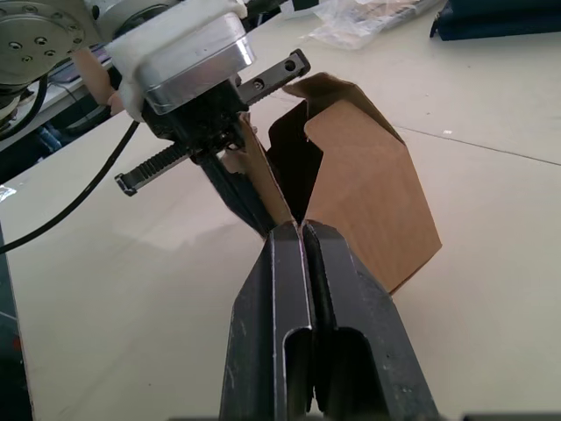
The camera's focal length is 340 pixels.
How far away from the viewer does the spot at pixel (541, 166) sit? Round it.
10 inches
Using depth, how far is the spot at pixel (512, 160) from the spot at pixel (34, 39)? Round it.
13 inches
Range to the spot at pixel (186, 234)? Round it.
13 inches
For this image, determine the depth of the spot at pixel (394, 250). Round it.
5 inches
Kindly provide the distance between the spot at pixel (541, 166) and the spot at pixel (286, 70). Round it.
8 inches
